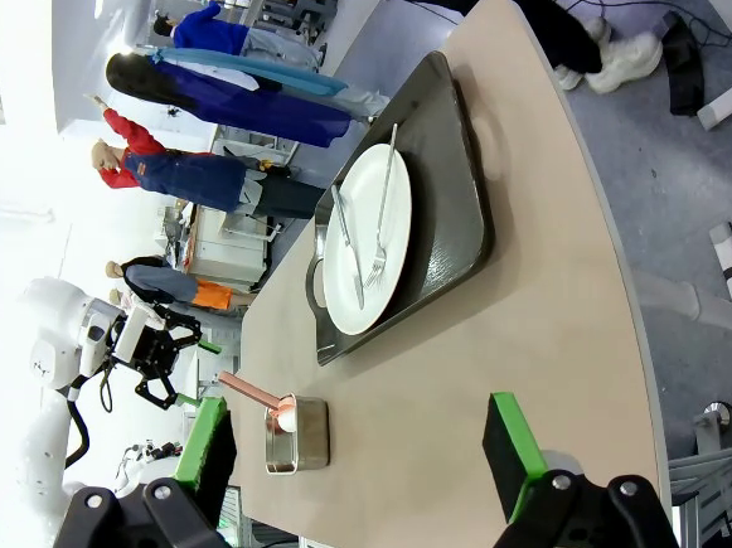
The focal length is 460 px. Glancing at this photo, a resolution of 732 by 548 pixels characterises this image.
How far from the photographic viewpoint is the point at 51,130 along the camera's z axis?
13.722 feet

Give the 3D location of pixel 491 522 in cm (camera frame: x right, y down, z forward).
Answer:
(10.9, 21.3, 34.3)

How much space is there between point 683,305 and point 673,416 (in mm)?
490

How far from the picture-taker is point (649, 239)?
41.65 inches

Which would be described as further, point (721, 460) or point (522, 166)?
point (721, 460)

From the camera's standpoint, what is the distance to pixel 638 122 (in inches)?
43.88

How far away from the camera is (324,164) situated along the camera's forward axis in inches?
130.05

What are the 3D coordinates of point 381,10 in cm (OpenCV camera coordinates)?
(10.6, -189.4, 291.3)

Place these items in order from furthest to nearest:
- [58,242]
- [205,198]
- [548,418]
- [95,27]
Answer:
[58,242] > [95,27] > [205,198] > [548,418]

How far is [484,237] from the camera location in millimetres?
393

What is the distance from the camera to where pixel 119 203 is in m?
5.351

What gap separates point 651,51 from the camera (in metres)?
1.016

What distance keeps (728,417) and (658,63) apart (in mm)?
982

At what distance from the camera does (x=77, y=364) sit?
2.020 feet

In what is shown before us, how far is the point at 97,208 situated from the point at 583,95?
5862mm

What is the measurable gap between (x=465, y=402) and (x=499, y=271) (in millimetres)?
125

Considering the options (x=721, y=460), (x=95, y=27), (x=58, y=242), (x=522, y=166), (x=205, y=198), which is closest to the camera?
(x=522, y=166)

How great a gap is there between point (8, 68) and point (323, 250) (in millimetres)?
4915

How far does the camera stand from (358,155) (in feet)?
2.187

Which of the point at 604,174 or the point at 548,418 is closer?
the point at 548,418

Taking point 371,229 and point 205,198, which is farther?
point 205,198

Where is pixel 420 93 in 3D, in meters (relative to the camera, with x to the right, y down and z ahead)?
(0.068, -0.227, 0.543)

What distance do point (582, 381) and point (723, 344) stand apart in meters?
0.879
